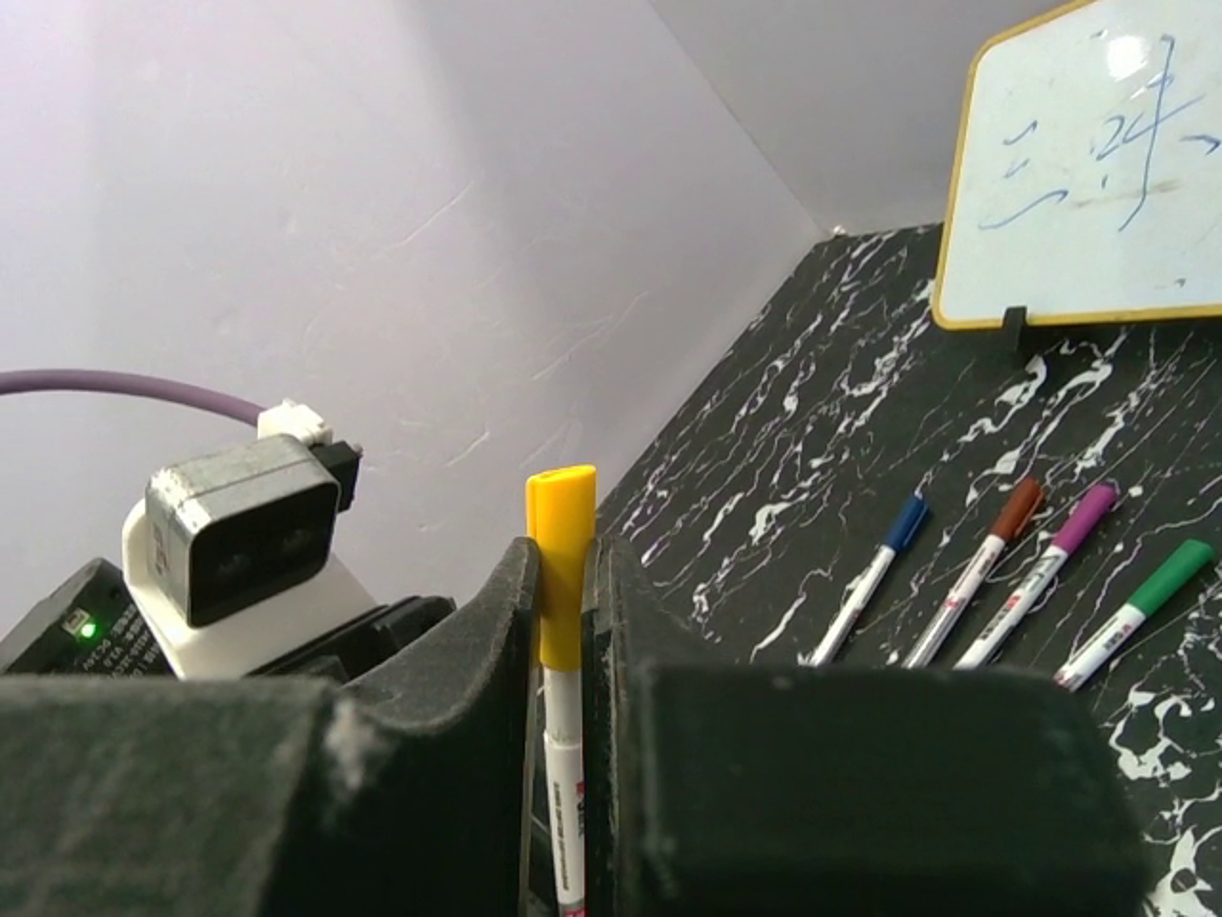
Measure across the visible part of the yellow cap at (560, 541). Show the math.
Physical span: about 4.0 cm
Edge pixels: (560, 470), (560, 669)
Span in the image = 669 - 470 = 199 px
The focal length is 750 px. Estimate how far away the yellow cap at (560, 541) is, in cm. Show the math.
Distance from the camera = focal length * physical span / span in the image = 750 * 4.0 / 199 = 15.1 cm
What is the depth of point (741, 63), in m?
0.767
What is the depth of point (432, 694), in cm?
7.1
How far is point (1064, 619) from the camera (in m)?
0.369
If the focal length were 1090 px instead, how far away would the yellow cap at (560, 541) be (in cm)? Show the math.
Distance from the camera = focal length * physical span / span in the image = 1090 * 4.0 / 199 = 21.9 cm
